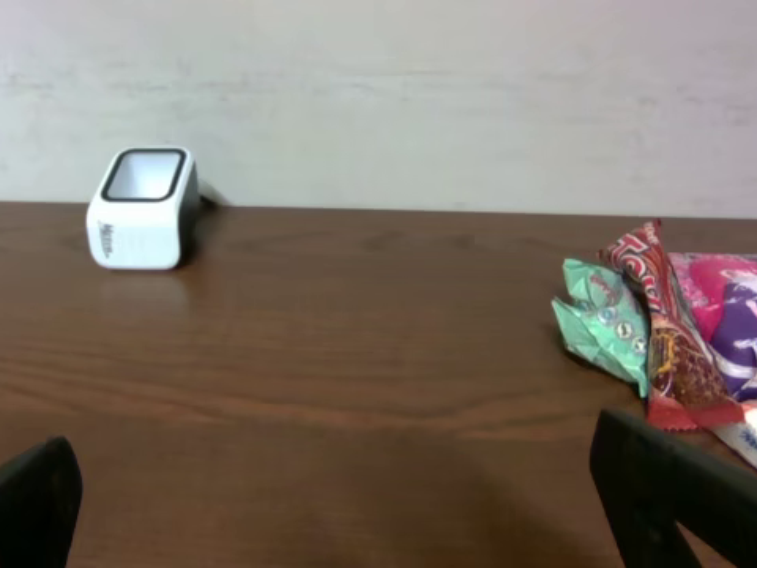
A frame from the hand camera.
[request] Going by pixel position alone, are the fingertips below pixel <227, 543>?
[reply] No.
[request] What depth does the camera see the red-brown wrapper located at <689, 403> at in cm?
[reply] About 30.5 centimeters.
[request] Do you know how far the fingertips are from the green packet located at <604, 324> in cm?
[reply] About 32.2 centimeters.
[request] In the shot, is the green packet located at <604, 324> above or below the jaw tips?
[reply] Above.
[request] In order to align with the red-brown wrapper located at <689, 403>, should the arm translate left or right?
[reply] Right.
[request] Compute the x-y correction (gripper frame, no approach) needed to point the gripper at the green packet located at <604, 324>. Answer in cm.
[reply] Right: 19.5 centimeters / down: 10.0 centimeters.
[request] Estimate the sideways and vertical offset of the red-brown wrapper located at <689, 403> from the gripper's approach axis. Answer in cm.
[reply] Right: 22.2 centimeters / down: 12.2 centimeters.
